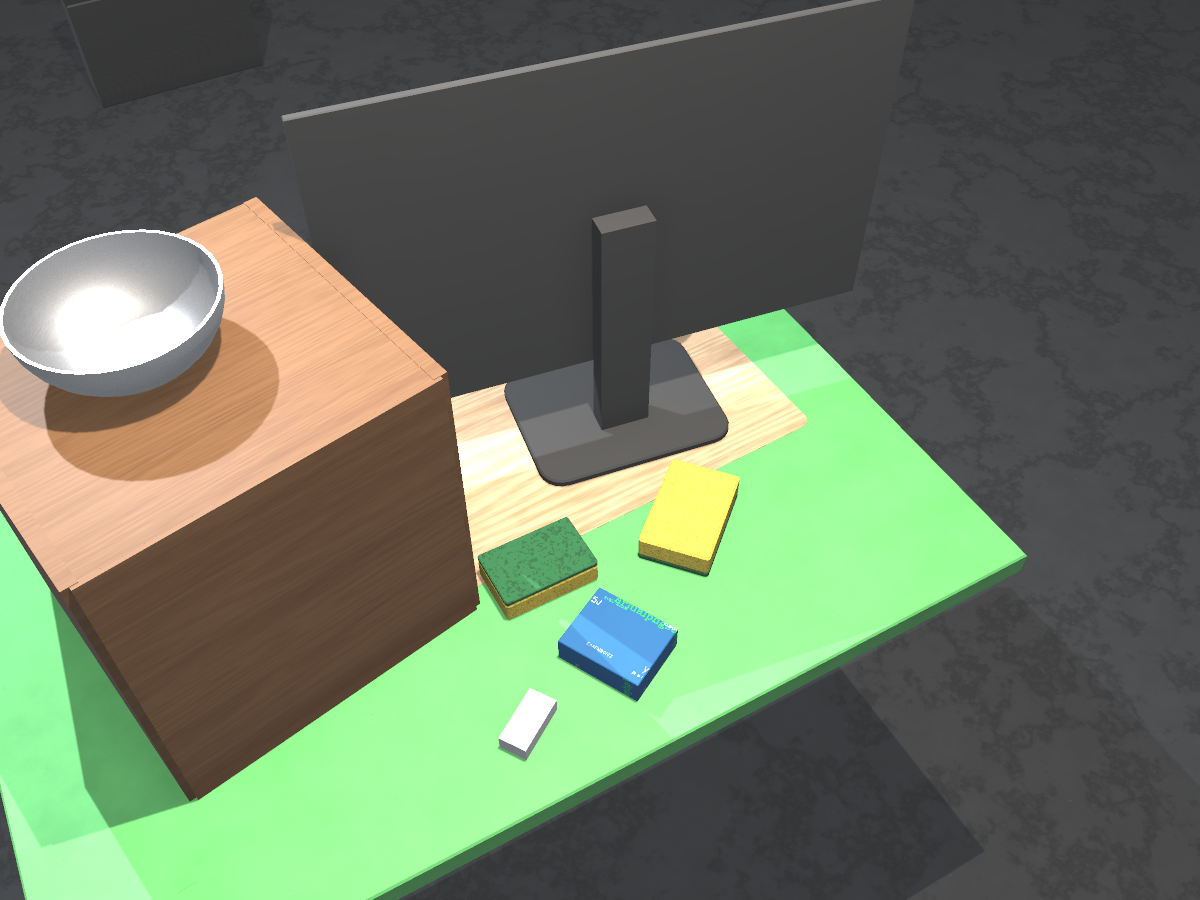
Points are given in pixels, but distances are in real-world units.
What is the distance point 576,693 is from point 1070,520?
159.9 cm

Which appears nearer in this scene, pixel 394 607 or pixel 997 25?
pixel 394 607

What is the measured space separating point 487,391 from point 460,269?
271 mm

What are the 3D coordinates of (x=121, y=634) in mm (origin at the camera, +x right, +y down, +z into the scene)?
(-338, 130, 820)

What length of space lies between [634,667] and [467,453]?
33.5cm

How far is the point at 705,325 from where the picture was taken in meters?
1.253

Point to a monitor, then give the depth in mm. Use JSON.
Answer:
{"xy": [609, 216], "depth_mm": 1088}

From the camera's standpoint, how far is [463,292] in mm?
1097

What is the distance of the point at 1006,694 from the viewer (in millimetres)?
2084

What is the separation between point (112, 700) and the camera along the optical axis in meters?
1.069

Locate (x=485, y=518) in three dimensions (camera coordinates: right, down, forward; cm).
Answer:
(-11.9, 7.1, 120.7)

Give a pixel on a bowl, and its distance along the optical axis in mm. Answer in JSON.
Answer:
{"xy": [115, 312], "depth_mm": 930}

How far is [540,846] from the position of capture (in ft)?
6.240

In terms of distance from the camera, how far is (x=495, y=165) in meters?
1.007

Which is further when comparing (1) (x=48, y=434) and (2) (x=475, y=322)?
(2) (x=475, y=322)

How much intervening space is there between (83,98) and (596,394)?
2.750m

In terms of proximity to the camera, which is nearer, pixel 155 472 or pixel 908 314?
pixel 155 472

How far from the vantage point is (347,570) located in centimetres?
95.5

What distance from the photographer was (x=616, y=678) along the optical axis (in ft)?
3.477
